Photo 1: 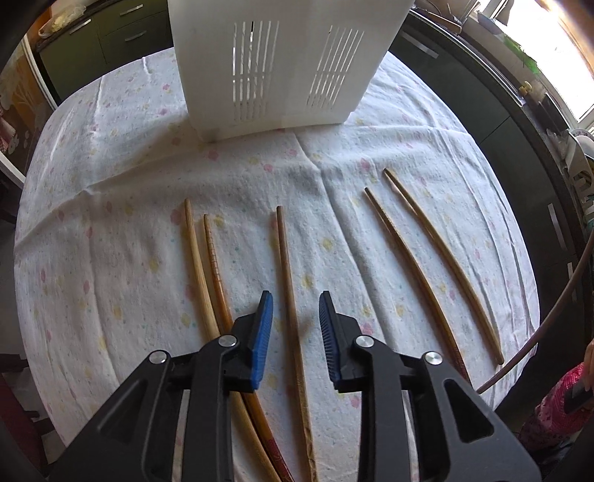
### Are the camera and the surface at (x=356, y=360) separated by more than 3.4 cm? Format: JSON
{"answer": true}

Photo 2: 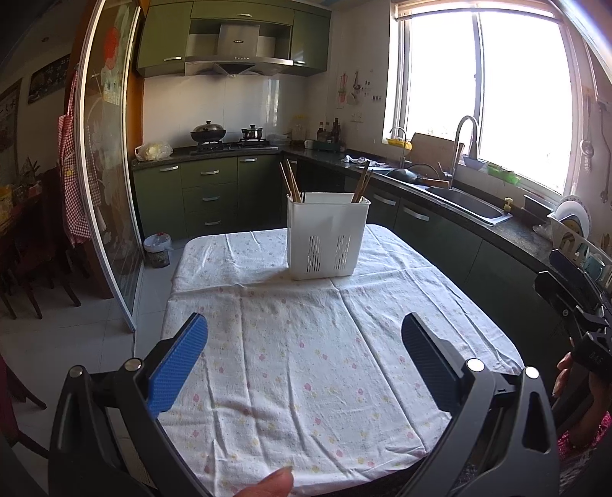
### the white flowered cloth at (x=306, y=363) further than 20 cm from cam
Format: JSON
{"answer": true}

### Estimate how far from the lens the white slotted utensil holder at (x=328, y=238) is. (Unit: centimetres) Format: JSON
{"answer_cm": 42}

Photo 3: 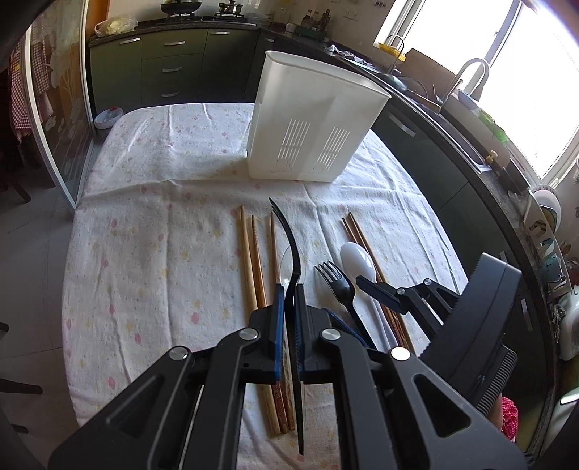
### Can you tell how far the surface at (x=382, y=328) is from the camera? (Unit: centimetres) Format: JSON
{"answer_cm": 22}

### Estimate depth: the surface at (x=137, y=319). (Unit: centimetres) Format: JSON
{"answer_cm": 16}

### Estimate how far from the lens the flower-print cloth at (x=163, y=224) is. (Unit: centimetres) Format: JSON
{"answer_cm": 21}

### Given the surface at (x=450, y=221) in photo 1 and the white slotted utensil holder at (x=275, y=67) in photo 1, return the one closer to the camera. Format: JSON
{"answer": "white slotted utensil holder at (x=275, y=67) in photo 1"}

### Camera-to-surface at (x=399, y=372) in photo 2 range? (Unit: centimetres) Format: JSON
{"answer_cm": 28}

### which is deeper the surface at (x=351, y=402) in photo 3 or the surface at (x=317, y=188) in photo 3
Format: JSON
{"answer": "surface at (x=317, y=188) in photo 3"}

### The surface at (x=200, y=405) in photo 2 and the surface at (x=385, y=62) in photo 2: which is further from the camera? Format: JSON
{"answer": "surface at (x=385, y=62) in photo 2"}

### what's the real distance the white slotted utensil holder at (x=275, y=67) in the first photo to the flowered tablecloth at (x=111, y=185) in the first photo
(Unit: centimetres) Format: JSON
{"answer_cm": 14}

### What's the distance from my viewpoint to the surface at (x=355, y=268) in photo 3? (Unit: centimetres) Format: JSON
{"answer_cm": 24}

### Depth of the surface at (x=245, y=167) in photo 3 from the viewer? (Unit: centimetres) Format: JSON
{"answer_cm": 29}

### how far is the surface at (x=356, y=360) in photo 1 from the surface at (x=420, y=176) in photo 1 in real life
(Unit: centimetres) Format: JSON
{"answer_cm": 18}

